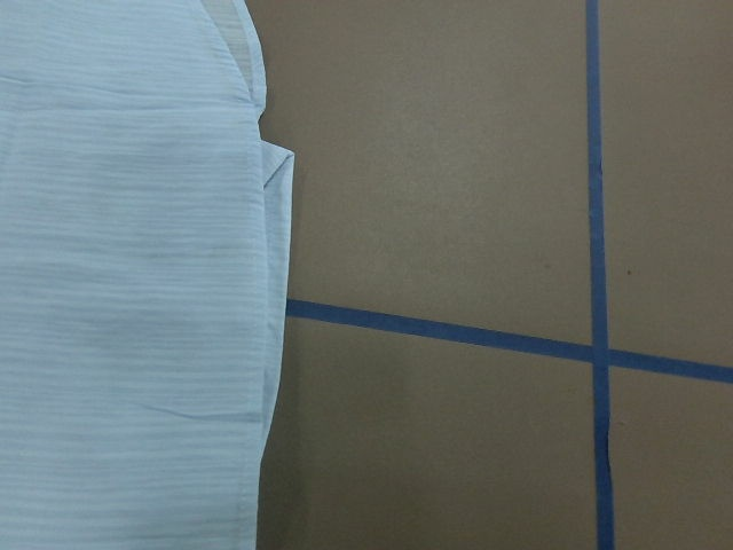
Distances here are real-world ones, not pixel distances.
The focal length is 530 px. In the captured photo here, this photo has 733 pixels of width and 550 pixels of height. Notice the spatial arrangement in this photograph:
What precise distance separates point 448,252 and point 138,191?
0.597 ft

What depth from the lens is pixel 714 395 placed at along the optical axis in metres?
0.315

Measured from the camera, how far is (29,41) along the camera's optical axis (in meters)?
0.319

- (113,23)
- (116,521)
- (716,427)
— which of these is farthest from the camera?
(113,23)

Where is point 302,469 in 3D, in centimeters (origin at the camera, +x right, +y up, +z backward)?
(-3.3, -10.0, -26.9)

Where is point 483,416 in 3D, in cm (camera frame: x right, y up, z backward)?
(6.4, -7.9, -29.2)

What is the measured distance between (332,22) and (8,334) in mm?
278

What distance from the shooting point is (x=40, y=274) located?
0.892 feet

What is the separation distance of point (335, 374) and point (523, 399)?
10.8 centimetres

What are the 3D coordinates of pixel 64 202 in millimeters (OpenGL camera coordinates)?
(-165, 39, -288)

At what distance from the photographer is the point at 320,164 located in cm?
33.0

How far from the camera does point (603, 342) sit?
31.7cm

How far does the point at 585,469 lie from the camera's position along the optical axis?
0.291 m

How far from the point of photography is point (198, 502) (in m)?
0.251

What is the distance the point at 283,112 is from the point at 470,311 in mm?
172

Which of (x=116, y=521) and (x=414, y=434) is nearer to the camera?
(x=116, y=521)

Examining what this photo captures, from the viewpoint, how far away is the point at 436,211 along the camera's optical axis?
1.086 ft

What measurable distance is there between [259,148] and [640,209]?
25.1 cm

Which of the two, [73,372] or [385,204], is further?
[385,204]

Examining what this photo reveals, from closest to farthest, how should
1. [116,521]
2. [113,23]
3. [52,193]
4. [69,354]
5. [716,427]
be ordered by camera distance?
[116,521] → [69,354] → [52,193] → [716,427] → [113,23]

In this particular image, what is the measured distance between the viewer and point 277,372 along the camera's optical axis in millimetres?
282

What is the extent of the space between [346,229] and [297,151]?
0.199 ft

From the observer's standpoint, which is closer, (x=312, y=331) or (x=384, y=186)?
(x=312, y=331)
